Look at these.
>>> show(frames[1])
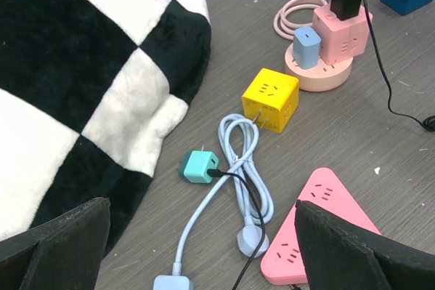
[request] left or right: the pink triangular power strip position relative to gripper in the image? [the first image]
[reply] Right
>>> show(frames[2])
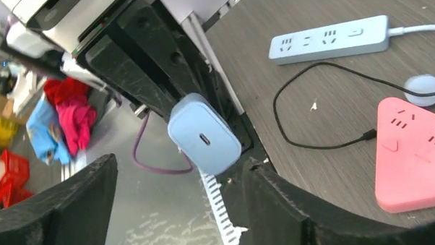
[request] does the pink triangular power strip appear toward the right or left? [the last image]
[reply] Right
